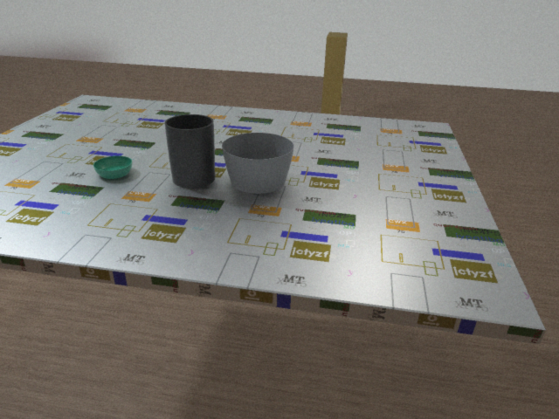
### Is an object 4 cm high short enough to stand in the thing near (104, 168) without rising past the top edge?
No

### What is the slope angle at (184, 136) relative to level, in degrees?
90°

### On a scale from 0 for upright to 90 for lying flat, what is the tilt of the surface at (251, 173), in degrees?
11°

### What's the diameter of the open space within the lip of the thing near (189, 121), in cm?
9 cm

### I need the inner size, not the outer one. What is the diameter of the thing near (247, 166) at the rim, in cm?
14 cm

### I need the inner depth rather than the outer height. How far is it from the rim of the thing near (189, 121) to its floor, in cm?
12 cm

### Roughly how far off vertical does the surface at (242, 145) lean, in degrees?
10°

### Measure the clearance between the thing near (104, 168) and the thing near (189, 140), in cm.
9 cm

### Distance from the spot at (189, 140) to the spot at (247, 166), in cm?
12 cm

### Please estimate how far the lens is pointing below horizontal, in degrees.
30°

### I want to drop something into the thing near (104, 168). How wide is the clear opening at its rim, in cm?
8 cm

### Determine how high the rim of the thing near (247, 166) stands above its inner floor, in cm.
8 cm

